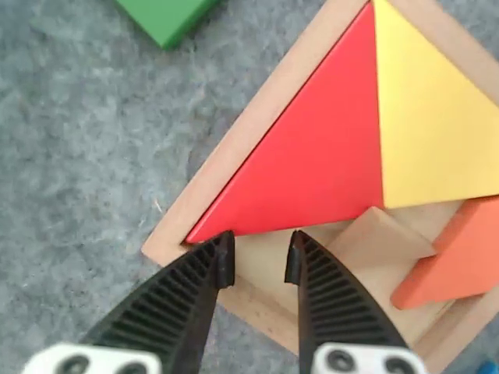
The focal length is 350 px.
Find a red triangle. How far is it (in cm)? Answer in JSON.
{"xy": [313, 173], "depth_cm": 12.8}
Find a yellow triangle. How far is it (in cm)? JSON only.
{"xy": [439, 124], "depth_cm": 12.7}
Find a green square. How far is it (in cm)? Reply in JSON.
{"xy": [165, 19], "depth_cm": 11.3}
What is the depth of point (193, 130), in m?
0.125
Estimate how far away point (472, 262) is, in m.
0.138
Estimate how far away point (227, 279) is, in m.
0.120
